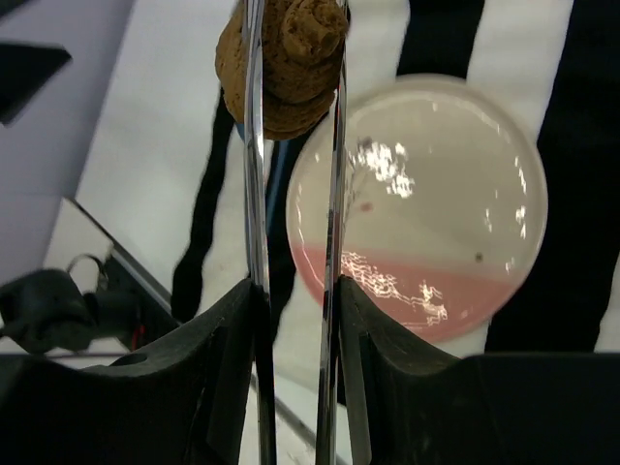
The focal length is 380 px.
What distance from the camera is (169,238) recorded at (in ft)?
1.587

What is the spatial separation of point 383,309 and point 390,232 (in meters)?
0.061

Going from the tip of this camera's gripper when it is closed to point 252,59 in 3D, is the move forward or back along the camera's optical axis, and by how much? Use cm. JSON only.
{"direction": "back", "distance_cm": 2.4}

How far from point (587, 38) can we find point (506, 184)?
0.332 feet

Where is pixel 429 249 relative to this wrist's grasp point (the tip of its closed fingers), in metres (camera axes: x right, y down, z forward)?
(0.093, -0.009, 0.137)

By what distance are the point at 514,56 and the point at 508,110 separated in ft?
0.126

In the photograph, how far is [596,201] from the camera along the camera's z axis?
23.1 cm

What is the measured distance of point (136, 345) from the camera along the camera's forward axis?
1.637 feet

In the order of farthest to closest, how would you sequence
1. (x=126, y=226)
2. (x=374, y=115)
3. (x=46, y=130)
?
(x=46, y=130) > (x=126, y=226) > (x=374, y=115)

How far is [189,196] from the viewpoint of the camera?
465mm

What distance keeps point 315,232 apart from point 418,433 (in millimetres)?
297

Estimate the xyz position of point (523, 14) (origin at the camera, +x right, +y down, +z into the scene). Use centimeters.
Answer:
(14.6, -15.2, 26.0)

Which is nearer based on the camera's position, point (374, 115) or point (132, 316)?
point (374, 115)

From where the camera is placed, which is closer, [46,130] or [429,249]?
[429,249]

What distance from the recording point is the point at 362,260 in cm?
31.7

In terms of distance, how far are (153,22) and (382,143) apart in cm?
42.7

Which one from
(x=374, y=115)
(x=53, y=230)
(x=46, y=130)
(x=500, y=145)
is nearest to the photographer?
(x=500, y=145)

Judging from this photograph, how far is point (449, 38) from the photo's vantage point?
0.288 meters

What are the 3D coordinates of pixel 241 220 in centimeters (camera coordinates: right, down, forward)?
(-7.4, -1.6, 40.5)

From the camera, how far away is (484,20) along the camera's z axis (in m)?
0.275

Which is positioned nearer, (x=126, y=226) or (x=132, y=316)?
(x=132, y=316)

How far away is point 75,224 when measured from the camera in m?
0.633

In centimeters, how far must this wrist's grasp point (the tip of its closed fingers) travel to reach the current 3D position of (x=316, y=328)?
20.5

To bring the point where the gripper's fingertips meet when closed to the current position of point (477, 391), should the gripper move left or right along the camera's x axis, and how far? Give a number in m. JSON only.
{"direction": "right", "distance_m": 0.019}

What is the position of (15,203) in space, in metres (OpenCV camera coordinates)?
(-0.483, -0.051, 0.618)

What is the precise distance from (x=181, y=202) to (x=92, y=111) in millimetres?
307

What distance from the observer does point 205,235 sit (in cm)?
43.3
